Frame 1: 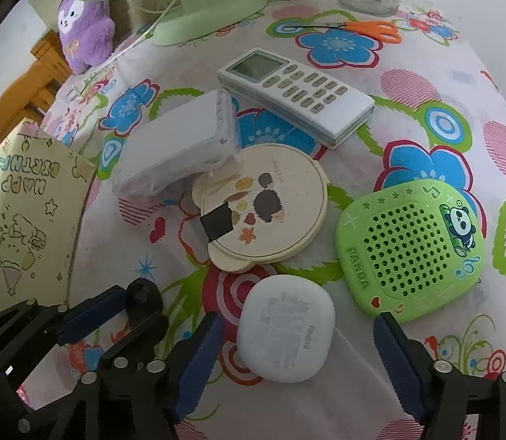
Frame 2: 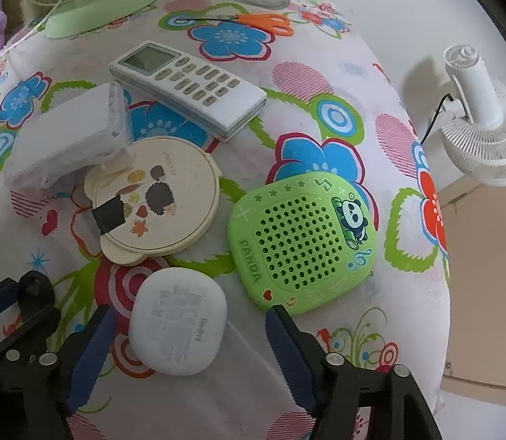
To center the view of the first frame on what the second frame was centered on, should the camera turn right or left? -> Right.
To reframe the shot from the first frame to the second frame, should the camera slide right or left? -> Right.
